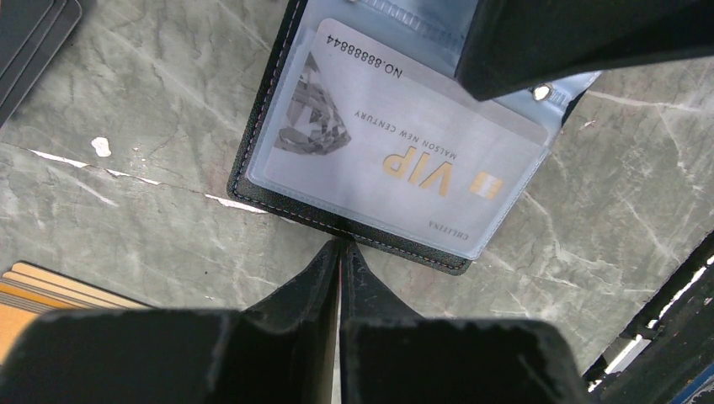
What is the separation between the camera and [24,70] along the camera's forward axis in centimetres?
10.5

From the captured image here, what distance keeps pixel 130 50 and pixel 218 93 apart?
0.092 feet

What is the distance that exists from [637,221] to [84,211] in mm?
229

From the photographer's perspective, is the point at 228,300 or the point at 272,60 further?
the point at 228,300

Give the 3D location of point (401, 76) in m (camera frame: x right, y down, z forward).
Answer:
(0.014, -0.040, 0.112)

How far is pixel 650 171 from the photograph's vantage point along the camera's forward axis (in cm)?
14.9

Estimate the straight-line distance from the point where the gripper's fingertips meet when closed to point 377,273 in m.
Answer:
0.023

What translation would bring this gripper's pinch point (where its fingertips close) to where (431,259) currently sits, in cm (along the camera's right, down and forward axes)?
(3.8, 0.6, 0.3)

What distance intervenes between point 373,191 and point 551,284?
4.21 inches

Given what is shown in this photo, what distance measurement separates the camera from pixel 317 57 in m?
0.107

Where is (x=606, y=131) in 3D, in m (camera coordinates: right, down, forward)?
(0.097, -0.028, 0.139)

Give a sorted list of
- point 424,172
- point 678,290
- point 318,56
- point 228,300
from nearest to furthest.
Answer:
point 318,56, point 424,172, point 228,300, point 678,290

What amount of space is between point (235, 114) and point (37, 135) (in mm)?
67

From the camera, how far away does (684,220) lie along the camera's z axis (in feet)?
0.533

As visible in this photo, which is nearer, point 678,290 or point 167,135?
point 167,135

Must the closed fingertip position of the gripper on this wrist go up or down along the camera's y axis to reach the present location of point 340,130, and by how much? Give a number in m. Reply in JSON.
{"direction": "up", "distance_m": 0.041}

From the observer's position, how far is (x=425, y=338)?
0.033 m

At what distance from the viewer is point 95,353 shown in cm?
3.2

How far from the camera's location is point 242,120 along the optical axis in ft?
0.411

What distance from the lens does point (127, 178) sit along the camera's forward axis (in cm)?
13.1

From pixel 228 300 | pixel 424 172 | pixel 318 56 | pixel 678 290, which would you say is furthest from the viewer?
pixel 678 290

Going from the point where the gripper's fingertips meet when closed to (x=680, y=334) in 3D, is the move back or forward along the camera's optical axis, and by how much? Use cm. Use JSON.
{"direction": "forward", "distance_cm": 4.7}

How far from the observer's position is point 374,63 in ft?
0.360

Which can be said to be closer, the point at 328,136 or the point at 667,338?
the point at 328,136

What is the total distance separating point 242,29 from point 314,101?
32 mm

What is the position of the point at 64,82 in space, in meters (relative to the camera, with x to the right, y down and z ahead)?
(-0.093, -0.039, 0.115)
